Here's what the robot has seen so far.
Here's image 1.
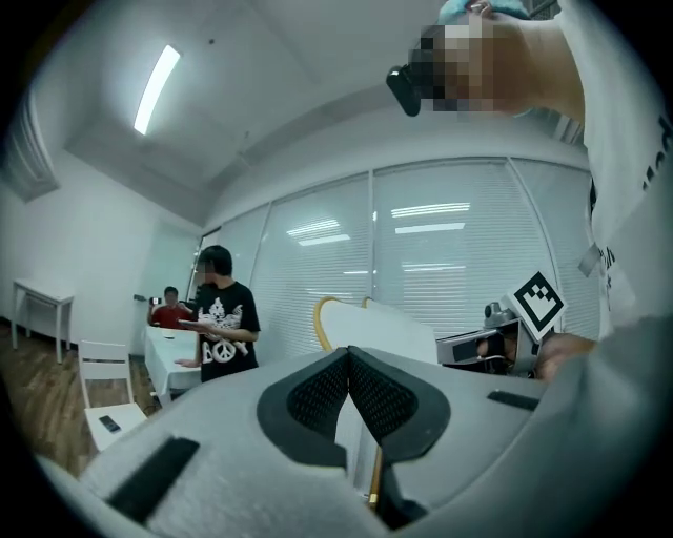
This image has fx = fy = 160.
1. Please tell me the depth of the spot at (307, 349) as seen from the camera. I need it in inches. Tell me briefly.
Looks like 36.0 in.
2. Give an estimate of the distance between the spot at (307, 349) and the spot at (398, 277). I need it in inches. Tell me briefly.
I get 27.2 in.
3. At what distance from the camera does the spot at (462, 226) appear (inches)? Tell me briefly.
The depth is 29.8 in.
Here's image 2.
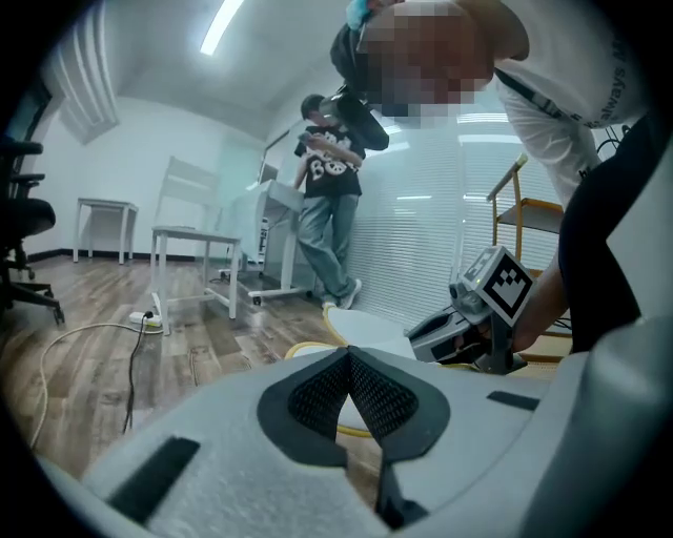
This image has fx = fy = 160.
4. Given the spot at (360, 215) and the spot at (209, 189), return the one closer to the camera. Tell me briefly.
The closer one is the spot at (209, 189).
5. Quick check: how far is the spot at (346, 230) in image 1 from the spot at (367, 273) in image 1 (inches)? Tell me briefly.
My estimate is 13.5 in.
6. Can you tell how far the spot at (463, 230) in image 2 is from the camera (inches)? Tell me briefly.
29.6 in, roughly.
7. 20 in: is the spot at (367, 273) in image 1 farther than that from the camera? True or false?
True
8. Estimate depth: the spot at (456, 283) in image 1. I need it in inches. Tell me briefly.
About 27.5 in from the camera.
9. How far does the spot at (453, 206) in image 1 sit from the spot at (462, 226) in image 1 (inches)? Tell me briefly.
They're about 5.7 in apart.
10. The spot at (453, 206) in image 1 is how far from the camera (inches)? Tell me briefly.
I'd say 31.7 in.
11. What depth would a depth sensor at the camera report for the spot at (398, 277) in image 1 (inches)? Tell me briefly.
32.7 in or so.
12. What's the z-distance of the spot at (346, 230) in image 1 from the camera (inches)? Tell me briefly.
It's roughly 41.3 in from the lens.
